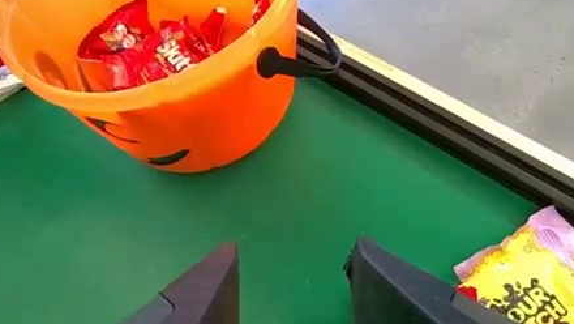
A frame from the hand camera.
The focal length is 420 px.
- Please compare the point at 45,72 and the point at 12,200 and say which is nearer to the camera.
- the point at 45,72
- For the log: distance between the point at 12,200 and the point at 45,72?
- 0.148 metres
- what is distance of the point at 543,21 to the camera
- 1.406 metres
- Give me the depth of the point at 334,218.
- 0.300 metres
- Tell me how far into the scene the point at 328,271 sits, measured from the camera.
- 0.285 metres
- Estimate the camera's range to the point at 363,106.
- 0.338 metres
- Find the depth of the point at 223,204.
- 0.313 metres
